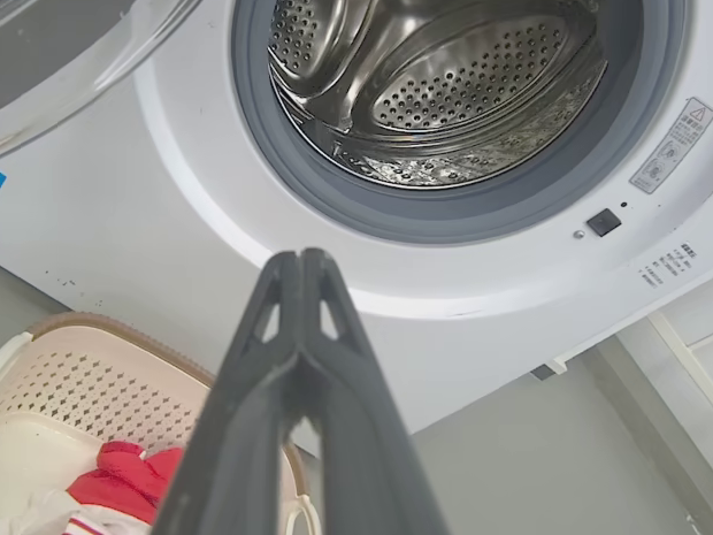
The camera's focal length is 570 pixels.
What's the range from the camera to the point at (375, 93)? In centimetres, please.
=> 82.5 centimetres.
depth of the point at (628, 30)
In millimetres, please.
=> 427 millimetres.
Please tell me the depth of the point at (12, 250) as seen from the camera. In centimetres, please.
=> 55.6 centimetres.
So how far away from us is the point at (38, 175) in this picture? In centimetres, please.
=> 49.4 centimetres.
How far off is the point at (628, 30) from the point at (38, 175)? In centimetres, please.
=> 51.2 centimetres.
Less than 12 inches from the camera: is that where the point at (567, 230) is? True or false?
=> False.
